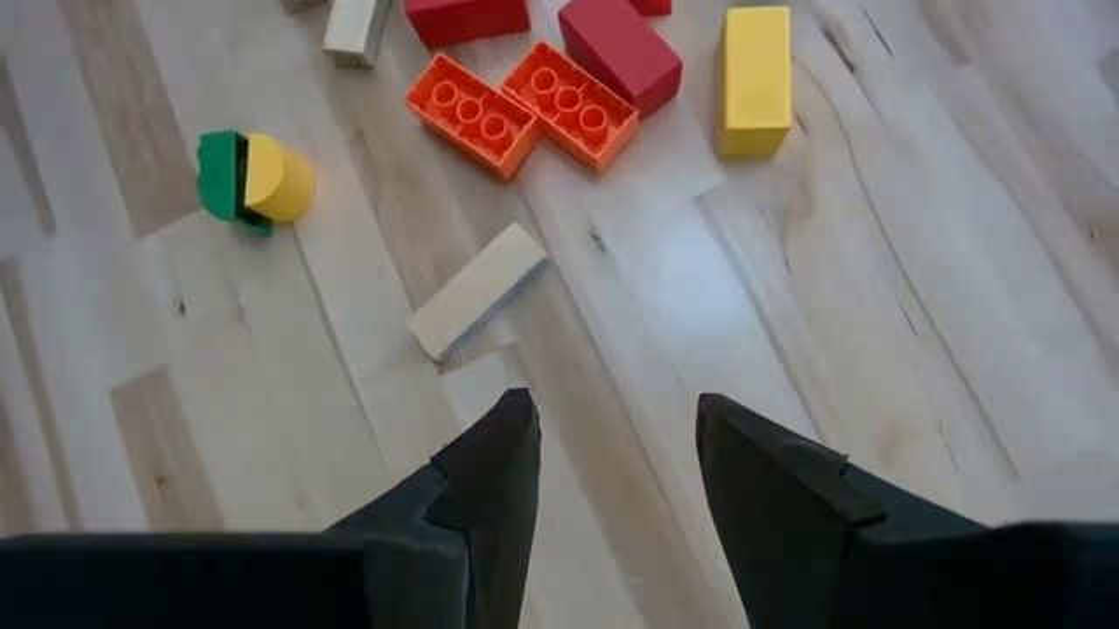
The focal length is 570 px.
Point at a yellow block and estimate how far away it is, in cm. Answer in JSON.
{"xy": [756, 119], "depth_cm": 26.0}
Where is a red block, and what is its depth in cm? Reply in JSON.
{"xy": [616, 44], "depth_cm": 27.3}
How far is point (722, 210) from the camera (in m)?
0.287
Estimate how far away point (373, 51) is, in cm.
31.5
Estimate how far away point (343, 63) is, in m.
0.320
